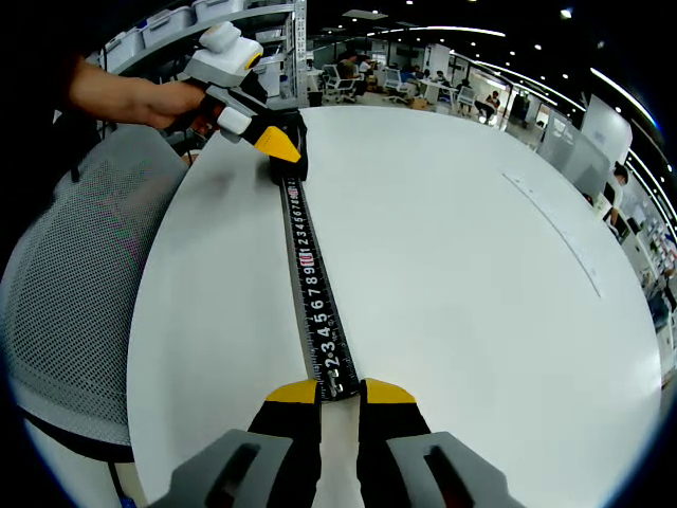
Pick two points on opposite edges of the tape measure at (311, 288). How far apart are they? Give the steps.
Real size ≈ 2.5 cm
Edge pixels: (294, 293), (329, 283)
Apparent size = √((329 - 294)² + (293 - 283)²) = 36 px
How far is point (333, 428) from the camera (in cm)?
10.8
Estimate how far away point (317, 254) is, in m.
0.174
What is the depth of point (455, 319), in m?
0.153
